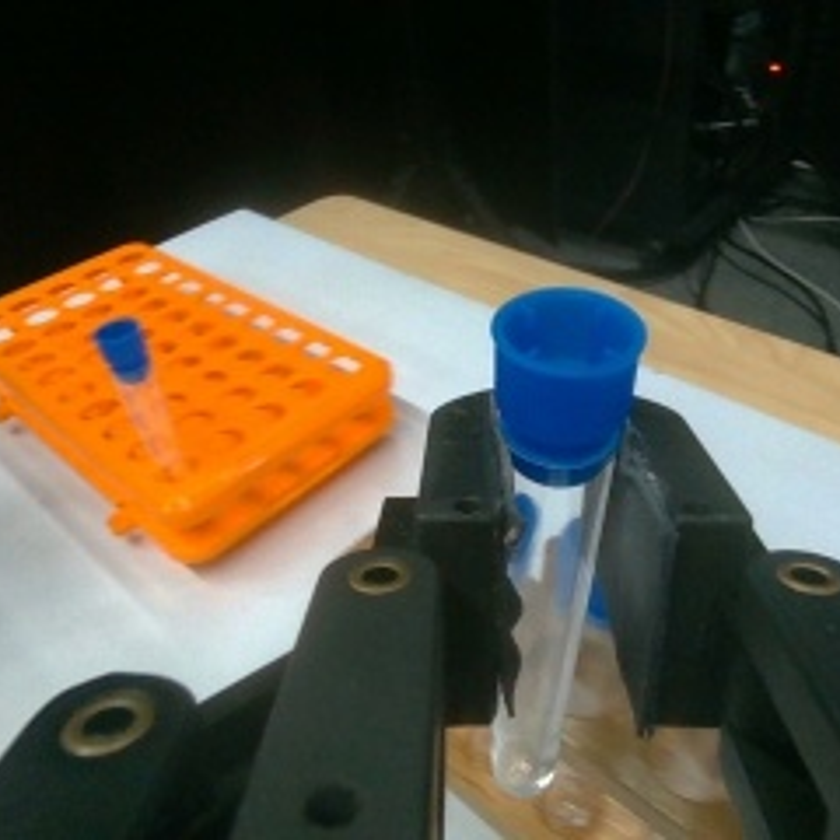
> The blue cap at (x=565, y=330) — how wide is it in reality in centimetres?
1.3 centimeters
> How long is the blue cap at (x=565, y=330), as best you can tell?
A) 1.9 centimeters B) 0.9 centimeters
A)
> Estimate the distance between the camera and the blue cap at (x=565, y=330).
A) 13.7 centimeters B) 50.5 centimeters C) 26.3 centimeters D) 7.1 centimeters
D)
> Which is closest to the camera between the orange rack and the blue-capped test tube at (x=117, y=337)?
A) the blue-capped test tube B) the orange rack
A)
